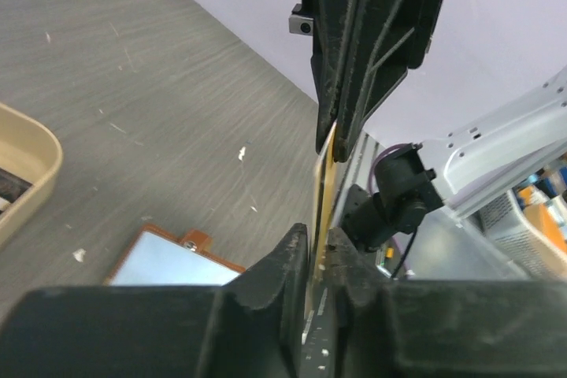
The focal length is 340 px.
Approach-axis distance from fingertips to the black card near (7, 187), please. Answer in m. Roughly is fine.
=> about 0.08 meters
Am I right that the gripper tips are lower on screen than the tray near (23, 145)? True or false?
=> true
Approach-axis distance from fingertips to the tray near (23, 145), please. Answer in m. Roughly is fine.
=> about 0.12 meters
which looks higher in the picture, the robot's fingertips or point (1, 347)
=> the robot's fingertips
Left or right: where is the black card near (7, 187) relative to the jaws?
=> left
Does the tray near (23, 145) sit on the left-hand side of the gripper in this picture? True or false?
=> true
